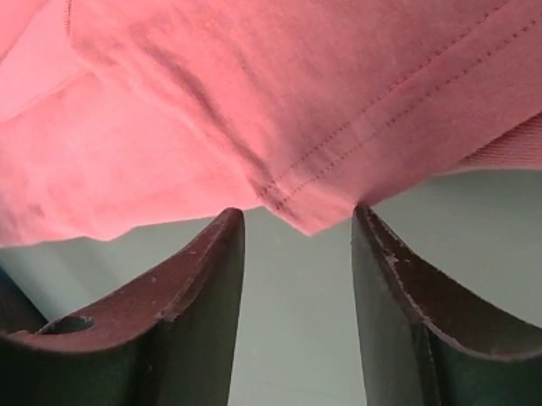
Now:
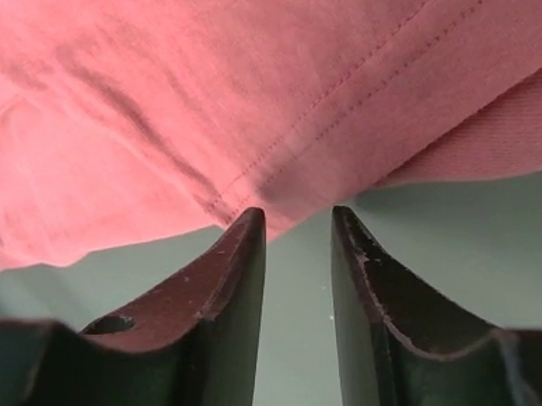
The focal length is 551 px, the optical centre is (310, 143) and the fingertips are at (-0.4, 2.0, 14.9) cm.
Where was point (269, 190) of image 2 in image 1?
[326, 177]
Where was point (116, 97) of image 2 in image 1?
[184, 76]
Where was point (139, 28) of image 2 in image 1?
[215, 10]
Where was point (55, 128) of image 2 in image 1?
[116, 104]
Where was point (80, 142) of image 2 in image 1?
[139, 118]
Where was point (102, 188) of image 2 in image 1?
[156, 164]
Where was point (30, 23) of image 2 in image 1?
[106, 0]
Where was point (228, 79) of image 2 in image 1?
[303, 62]
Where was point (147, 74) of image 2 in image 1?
[217, 55]
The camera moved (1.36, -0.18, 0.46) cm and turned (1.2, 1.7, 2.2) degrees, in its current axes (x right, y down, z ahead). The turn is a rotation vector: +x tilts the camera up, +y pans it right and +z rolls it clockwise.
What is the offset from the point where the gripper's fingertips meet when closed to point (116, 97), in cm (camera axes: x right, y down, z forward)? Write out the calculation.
Same point in image 1: (184, 76)
Lens distortion: small
With the camera's turn undone = (184, 76) rotated by (-1.2, -1.7, -2.2) degrees = (165, 92)
Disparity in x = 165 - 116 = 49 px
Pixels from centre = 165 - 310 = -145 px
Depth = (focal length · move right - pixels from centre · move ahead) / disparity = (551 · 1.36 - (-145) · 0.46) / 49 = (749.36 - (-66.7)) / 49 = 816.06 / 49 = 16.7 cm
Right of the camera = (x - centre x) · depth / focal length = (116 - 310) · 16.7 / 551 = -5.9 cm
Down from the camera = (y - centre y) · depth / focal length = (97 - 143) · 16.7 / 551 = -1.4 cm
From the fingertips = (right, down, depth) - fingertips = (-5.9, -1.4, 16.7) - (-0.4, 2.0, 14.9) = (-5.5, -3.4, 1.8) cm
Would closing now pinch that exact spot? no
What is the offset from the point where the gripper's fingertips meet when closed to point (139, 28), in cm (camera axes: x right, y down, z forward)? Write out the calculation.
Same point in image 1: (215, 10)
Lens distortion: small
With the camera's turn undone = (215, 10) rotated by (-1.2, -1.7, -2.2) degrees = (194, 25)
Disparity in x = 194 - 139 = 55 px
Pixels from centre = 194 - 310 = -116 px
Depth = (focal length · move right - pixels from centre · move ahead) / disparity = (551 · 1.36 - (-116) · 0.46) / 55 = (749.36 - (-53.36)) / 55 = 802.72 / 55 = 14.6 cm
Right of the camera = (x - centre x) · depth / focal length = (139 - 310) · 14.6 / 551 = -4.5 cm
Down from the camera = (y - centre y) · depth / focal length = (28 - 143) · 14.6 / 551 = -3.0 cm
From the fingertips = (right, down, depth) - fingertips = (-4.5, -3.0, 14.6) - (-0.4, 2.0, 14.9) = (-4.1, -5.0, -0.3) cm
Would closing now pinch that exact spot? no
